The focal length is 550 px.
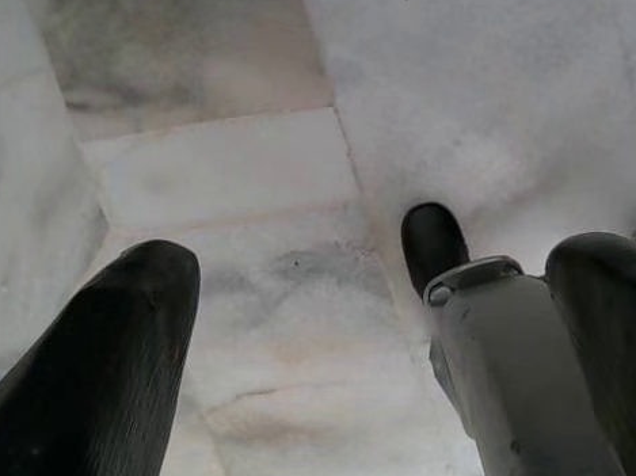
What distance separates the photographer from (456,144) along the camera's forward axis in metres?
0.606

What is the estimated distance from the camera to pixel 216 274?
66.2cm

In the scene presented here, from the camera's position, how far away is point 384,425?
66.3 cm

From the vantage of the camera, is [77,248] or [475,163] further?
[77,248]

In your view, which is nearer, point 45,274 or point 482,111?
point 482,111

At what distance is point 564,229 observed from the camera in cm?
60.5

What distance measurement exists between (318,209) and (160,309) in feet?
1.824

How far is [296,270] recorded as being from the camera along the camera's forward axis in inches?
25.49

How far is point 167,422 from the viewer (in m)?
0.083

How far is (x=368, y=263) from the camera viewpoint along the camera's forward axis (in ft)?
2.084

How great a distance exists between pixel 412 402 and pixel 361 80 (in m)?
0.378

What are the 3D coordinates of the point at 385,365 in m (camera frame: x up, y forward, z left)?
(-0.151, 0.652, -0.081)

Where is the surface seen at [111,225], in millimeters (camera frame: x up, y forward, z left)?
(14, 672, 247)

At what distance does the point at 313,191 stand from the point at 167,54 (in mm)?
229

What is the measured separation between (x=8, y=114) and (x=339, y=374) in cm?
50.6

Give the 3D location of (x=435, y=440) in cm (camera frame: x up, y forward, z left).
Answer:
(-24.2, 65.7, -14.1)

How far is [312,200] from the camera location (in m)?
0.632

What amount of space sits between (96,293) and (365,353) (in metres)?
0.596

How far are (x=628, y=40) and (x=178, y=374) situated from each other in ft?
2.123

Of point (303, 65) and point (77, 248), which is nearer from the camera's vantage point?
point (303, 65)

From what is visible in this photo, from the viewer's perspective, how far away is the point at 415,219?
60.5 centimetres
